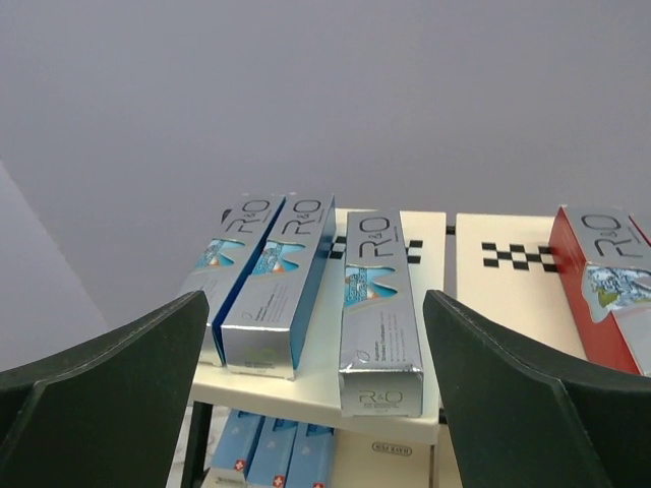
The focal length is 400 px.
Prompt: Not the length, the width: how wide is the askew box located at (x=380, y=363) (cm)? Return JSON.
Response: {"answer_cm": 4.5}

